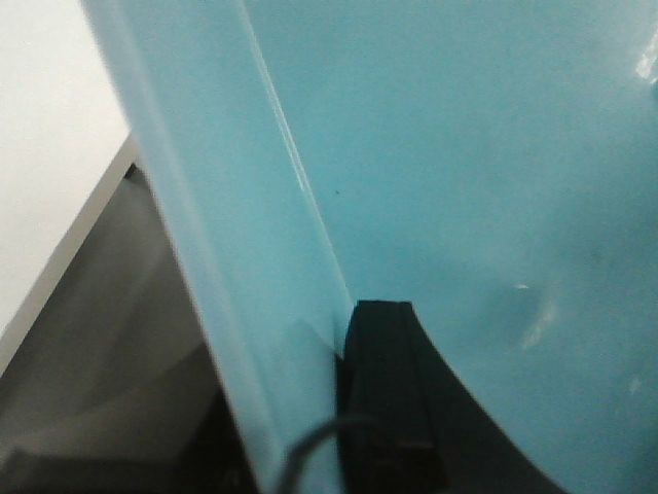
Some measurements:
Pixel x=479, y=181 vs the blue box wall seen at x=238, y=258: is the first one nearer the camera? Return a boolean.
false
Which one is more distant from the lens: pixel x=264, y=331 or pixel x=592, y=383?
pixel x=592, y=383
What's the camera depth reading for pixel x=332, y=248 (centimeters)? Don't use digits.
sixteen centimetres
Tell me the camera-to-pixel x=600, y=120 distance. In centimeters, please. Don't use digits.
sixteen centimetres
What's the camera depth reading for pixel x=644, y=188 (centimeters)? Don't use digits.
sixteen centimetres
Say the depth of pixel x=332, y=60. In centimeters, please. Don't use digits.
fifteen centimetres
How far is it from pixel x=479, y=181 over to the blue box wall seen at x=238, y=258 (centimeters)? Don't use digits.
nine centimetres
